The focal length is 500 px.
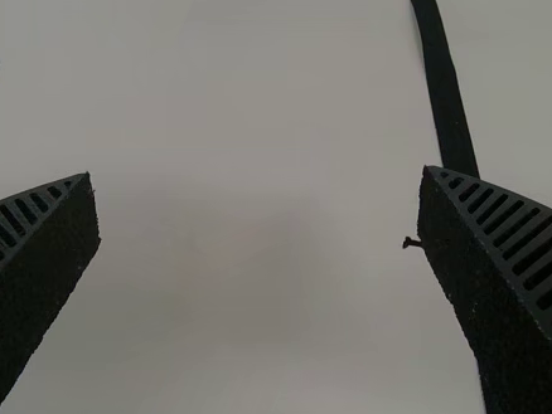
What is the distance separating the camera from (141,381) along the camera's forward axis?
0.266 m

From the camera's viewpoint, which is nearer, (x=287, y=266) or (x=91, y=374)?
(x=91, y=374)

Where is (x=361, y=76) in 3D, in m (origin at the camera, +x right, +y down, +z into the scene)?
(0.069, -0.107, 0.398)

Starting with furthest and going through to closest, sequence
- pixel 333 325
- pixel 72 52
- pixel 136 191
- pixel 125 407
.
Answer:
pixel 72 52
pixel 136 191
pixel 333 325
pixel 125 407

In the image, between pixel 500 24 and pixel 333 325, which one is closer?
pixel 333 325

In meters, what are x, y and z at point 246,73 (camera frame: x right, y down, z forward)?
(-0.024, -0.110, 0.403)

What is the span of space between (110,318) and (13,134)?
177 mm

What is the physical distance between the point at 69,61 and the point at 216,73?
127mm

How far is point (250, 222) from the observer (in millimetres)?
321

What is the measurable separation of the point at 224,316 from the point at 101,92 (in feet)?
0.715

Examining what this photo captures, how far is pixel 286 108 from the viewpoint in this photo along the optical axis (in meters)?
0.379

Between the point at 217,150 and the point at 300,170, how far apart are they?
6.2cm

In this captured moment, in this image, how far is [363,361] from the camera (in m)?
0.269

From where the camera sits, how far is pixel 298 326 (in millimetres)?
281

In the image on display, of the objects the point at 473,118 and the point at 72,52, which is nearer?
the point at 473,118

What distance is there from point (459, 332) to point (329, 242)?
0.299 feet

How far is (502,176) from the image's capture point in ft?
1.103

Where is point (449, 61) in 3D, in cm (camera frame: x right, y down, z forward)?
(14.5, -12.2, 40.5)

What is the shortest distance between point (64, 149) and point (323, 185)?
0.189 metres

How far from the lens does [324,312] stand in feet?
0.936

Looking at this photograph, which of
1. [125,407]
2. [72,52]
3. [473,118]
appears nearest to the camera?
[125,407]

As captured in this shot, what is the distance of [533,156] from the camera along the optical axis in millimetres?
346

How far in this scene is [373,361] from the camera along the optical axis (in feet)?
0.882
